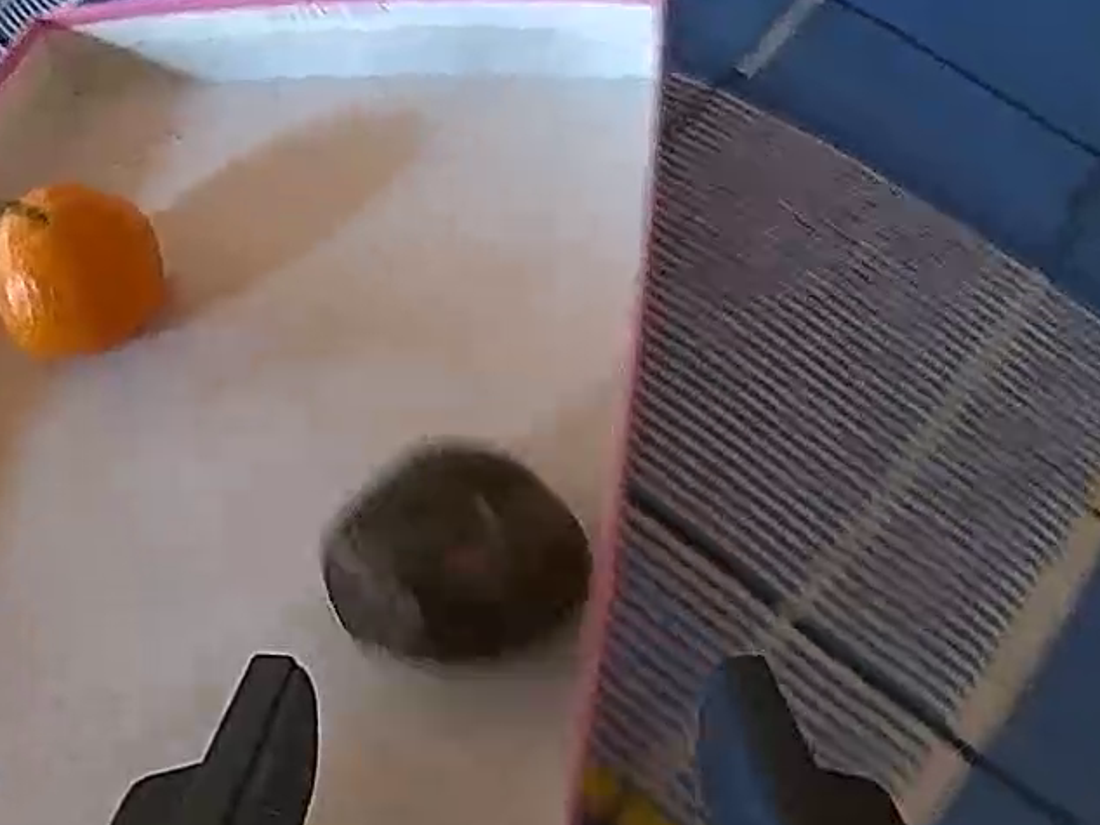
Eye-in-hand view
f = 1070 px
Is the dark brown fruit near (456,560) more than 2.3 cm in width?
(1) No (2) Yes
2
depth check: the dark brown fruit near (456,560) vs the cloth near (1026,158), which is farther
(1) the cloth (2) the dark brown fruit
1
